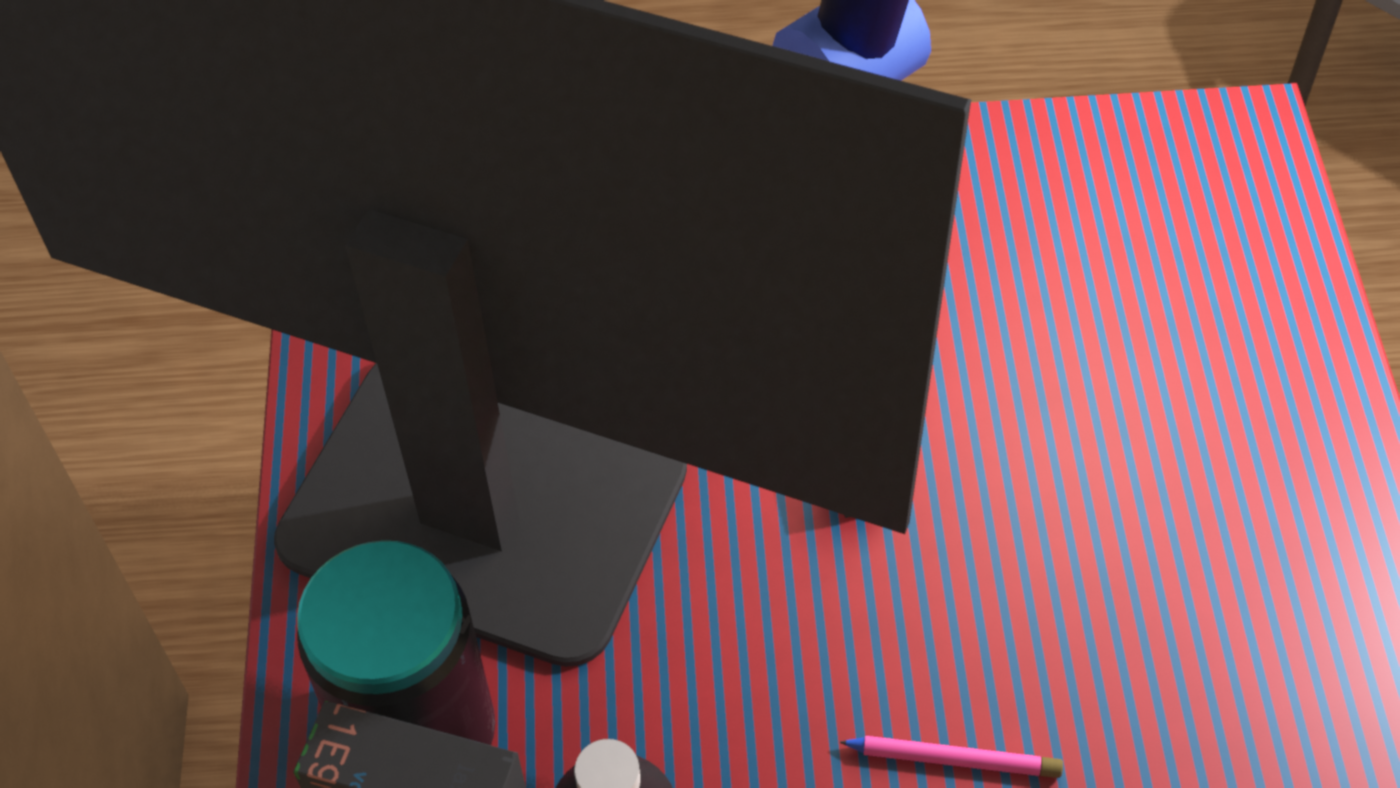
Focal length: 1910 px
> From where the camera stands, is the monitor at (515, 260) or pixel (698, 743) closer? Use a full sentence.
In the depth comparison of the monitor at (515, 260) and pixel (698, 743), the closer one is the monitor at (515, 260).
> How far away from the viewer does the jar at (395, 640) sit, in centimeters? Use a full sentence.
As far as I can tell, the jar at (395, 640) is 96.4 centimetres from the camera.
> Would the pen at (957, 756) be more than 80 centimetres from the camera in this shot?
Yep
